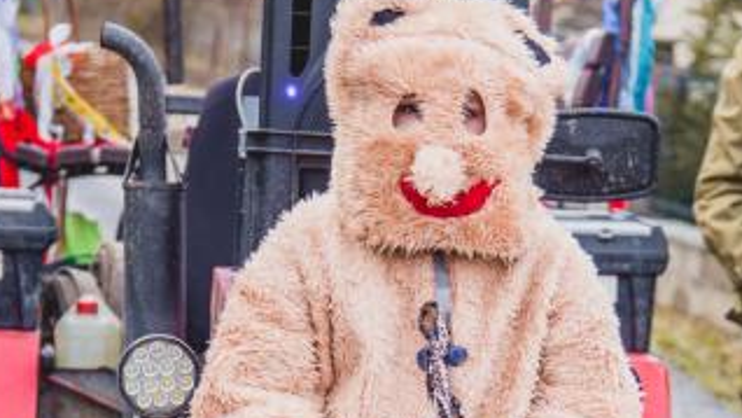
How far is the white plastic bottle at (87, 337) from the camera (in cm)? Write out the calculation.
Edges: (87, 294), (87, 370)
True size ≈ 18.5 cm
Size in the image = 370 - 294 = 76 px
Focal length ≈ 2190 px
Depth = focal length · true size / size in the image = 2190 · 18.5 / 76 = 533.1 cm
